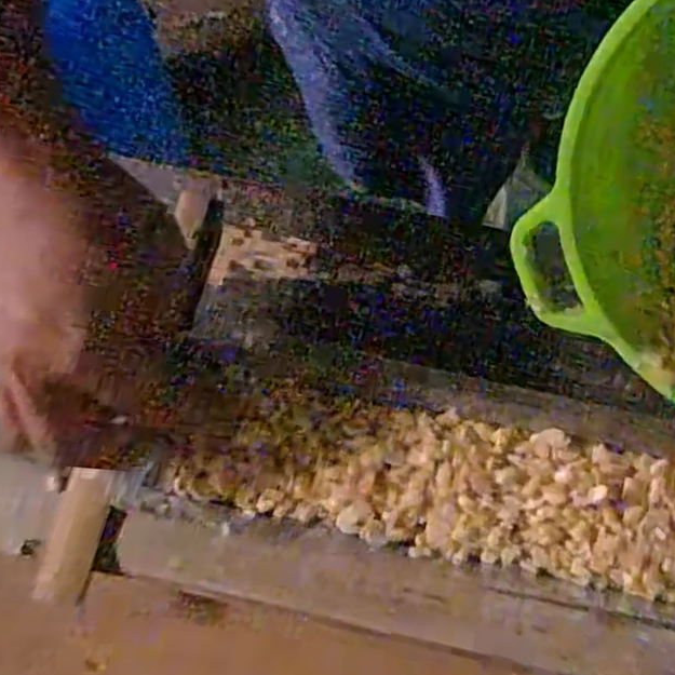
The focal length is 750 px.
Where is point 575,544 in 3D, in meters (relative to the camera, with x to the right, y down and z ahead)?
(0.113, 0.097, 0.348)

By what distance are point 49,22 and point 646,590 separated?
1.243ft

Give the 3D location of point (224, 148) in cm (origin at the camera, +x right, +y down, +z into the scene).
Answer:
(-5.7, -10.2, 41.2)

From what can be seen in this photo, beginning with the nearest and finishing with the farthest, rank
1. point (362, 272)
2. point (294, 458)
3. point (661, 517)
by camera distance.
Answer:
point (661, 517)
point (294, 458)
point (362, 272)

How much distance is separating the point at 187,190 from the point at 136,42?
7.6 centimetres

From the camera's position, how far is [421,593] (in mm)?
387

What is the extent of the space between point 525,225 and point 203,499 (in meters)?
0.204

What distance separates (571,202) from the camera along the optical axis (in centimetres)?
29.4

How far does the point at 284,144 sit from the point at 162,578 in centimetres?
23.9

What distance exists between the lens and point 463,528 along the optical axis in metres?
0.359

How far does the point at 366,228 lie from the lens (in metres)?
0.423

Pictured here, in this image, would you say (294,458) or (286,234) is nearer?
(294,458)

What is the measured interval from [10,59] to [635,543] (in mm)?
361

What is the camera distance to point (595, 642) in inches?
14.75

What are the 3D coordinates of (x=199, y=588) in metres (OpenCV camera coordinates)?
(-0.067, 0.130, 0.440)

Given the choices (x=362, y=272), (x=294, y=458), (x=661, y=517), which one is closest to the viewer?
(x=661, y=517)

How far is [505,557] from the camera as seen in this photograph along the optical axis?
354 mm

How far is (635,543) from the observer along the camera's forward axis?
0.340 m

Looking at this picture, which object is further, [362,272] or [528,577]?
[362,272]

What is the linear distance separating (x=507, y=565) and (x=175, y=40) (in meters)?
0.304

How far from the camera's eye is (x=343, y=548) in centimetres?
38.7

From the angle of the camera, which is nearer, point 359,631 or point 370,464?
point 370,464

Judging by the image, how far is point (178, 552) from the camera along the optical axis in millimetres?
435
